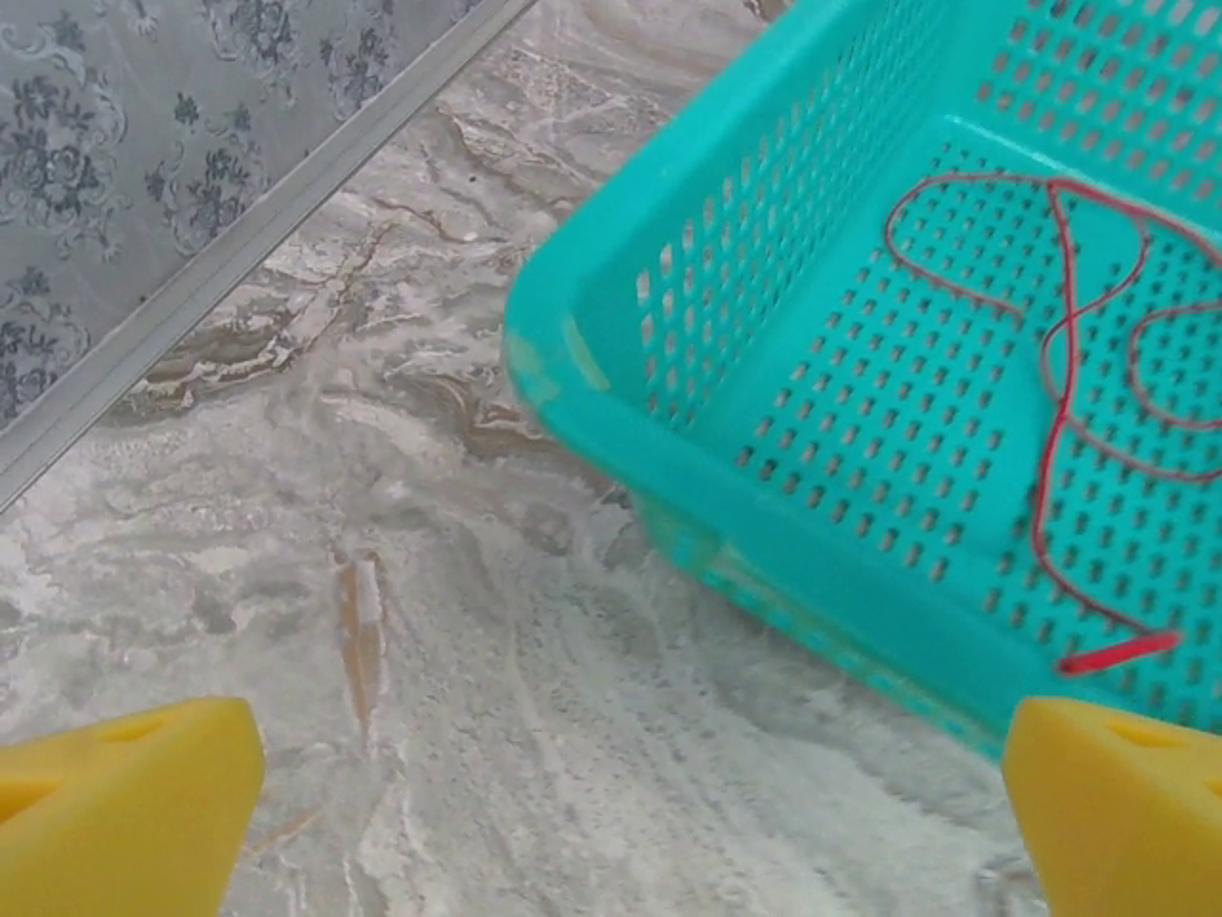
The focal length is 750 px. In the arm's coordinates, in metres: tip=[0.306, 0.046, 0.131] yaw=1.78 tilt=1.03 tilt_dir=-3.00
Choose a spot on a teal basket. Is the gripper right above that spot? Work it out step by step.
Teal basket: pixel (821, 425)
Where the gripper would land: (580, 847)
Gap right in the picture ~ 0.082 m
Gap up in the picture ~ 0.135 m
Picture right, in the arm's axes = (cos(yaw), sin(yaw)) = (cos(1.78), sin(1.78)) = (-0.208, 0.978)
Picture up, in the arm's axes = (-sin(yaw), cos(yaw)) = (-0.978, -0.208)
Move = gap right * picture right + gap up * picture up = 0.082 * (-0.208, 0.978) + 0.135 * (-0.978, -0.208) = (-0.149, 0.052) m
Goal = tip + move = (0.306, 0.046) + (-0.149, 0.052) = (0.157, 0.098) m
Distance to move = sqrt((-0.149)**2 + 0.052**2) = 0.158 m
Lined up (within 0.02 m)? 0.158 >= 0.02, so no
